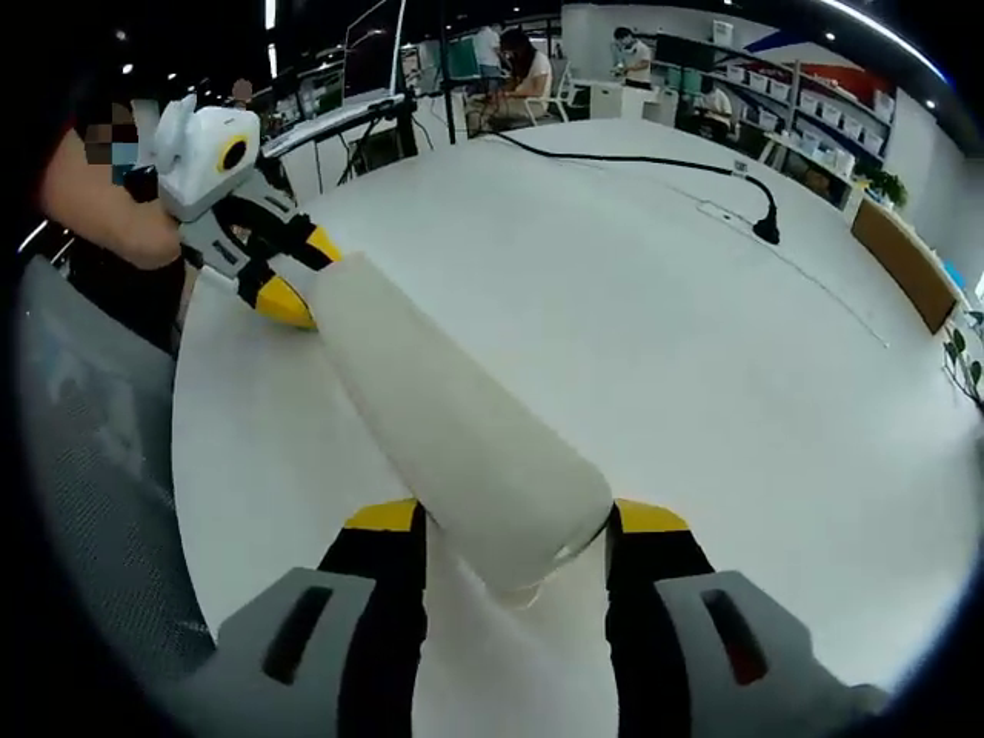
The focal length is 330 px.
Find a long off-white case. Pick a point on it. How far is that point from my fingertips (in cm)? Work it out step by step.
Where the fingertips would meet: pixel (536, 490), depth ≈ 12.8 cm
Long off-white case: pixel (446, 423), depth ≈ 12.5 cm
Forward = object depth − fingertip depth = 12.5 − 12.8 = -0.3 cm
Right of the fingertips ≈ -3.6 cm
Down from the fingertips ≈ -2.9 cm
Distance = √(forward² + right² + down²) = √((-0.3)² + (-3.6)² + (-2.9)²) = 4.6 cm
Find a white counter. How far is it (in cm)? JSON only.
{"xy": [661, 309], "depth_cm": 21.0}
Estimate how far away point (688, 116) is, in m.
2.871
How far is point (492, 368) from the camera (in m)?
0.185
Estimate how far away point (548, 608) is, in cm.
10.5
